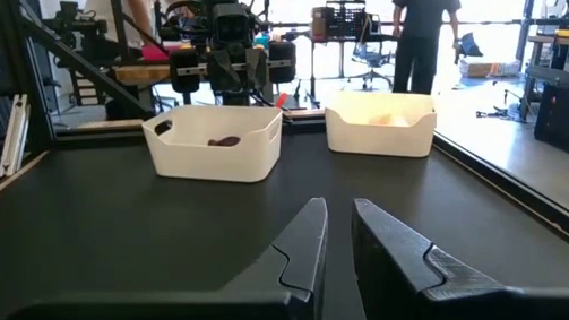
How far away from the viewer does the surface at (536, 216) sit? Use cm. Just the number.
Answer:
44.4
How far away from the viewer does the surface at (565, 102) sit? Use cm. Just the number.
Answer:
279.1
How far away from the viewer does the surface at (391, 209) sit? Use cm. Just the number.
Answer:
47.2
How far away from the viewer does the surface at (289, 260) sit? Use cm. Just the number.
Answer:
7.2
